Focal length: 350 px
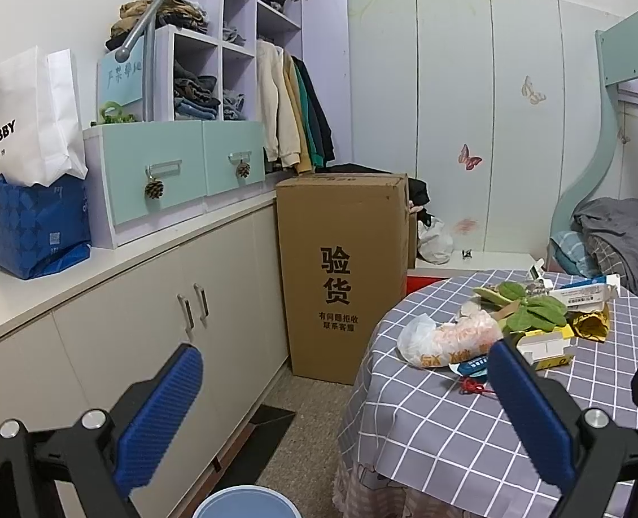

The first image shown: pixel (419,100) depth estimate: 1.6 metres
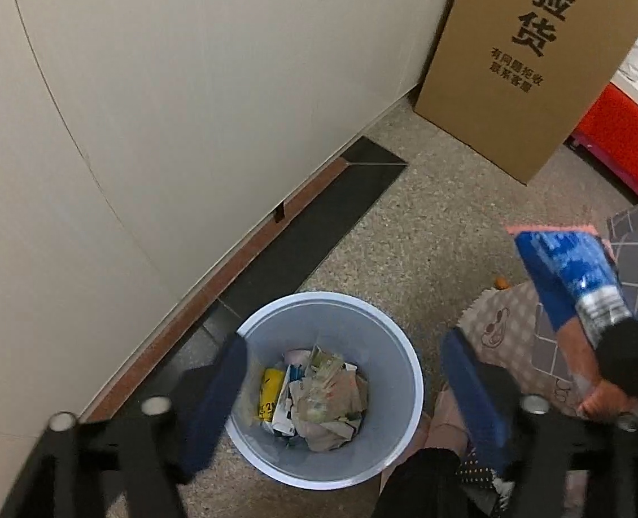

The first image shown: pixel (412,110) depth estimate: 1.6 metres
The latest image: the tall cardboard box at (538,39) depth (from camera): 0.6 metres
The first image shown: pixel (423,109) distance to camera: 1.6 metres
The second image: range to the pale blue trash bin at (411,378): 0.4 metres
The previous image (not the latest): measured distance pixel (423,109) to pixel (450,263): 0.8 metres
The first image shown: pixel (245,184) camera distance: 1.2 metres
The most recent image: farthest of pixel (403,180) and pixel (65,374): pixel (403,180)
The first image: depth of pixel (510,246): 1.7 metres
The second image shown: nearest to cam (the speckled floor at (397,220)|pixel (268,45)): pixel (268,45)
